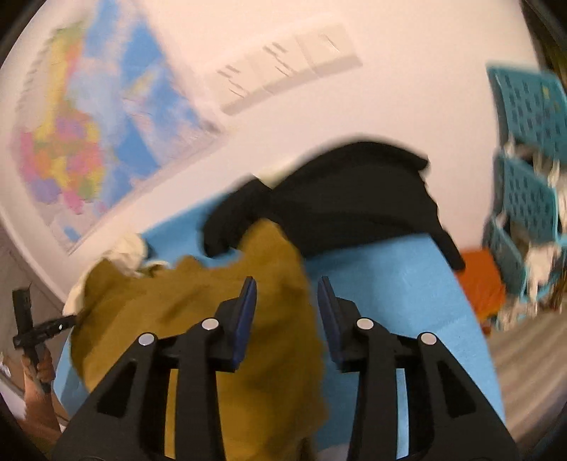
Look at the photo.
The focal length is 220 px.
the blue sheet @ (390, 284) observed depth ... 0.159 meters
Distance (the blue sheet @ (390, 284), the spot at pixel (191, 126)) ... 0.422 meters
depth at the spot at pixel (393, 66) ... 0.283 meters
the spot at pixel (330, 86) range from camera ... 0.324 meters
